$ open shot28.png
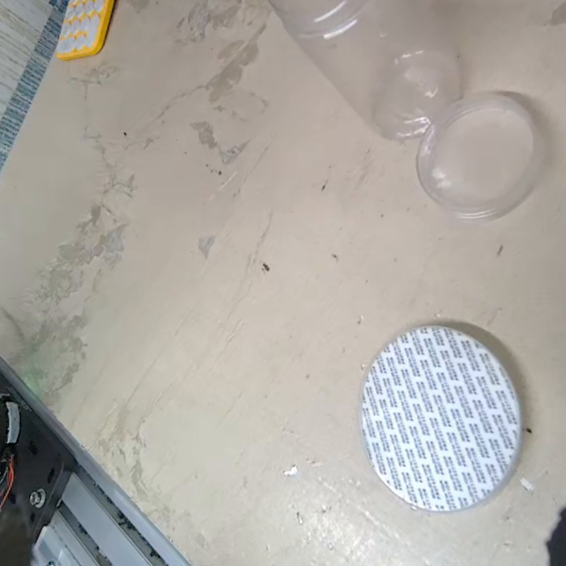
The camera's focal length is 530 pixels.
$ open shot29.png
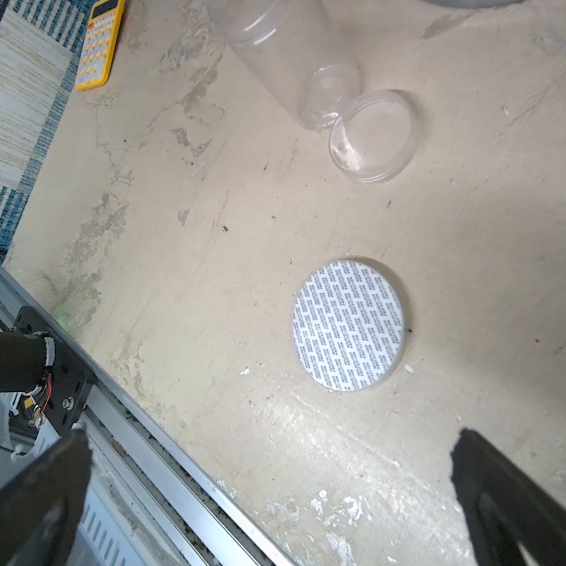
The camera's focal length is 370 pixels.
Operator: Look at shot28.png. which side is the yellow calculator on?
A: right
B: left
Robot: B: left
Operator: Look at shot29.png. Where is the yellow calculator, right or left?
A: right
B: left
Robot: B: left
